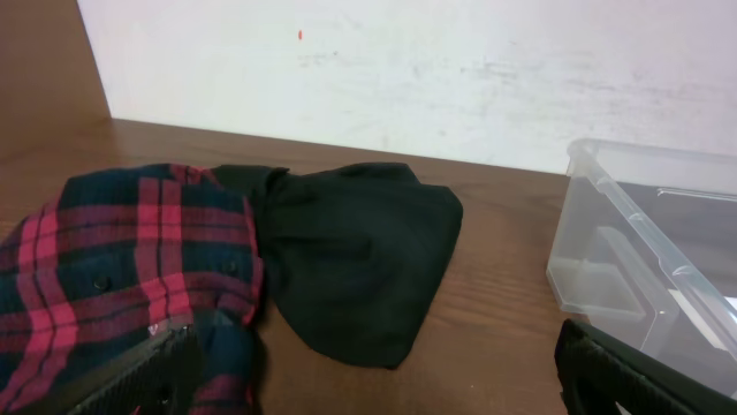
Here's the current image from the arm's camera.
In the camera image, which side of the container at column 643, row 261 is the hand on: right or left?
A. right
B. left
B
To get to the container at column 643, row 261 in this view, which way must the plaid shirt at column 131, row 255 slide, left or right?
A. right
B. left
A
Would the fingertips move past the container at column 643, row 261 with the gripper advancing 290 mm?
A. Yes
B. No
A
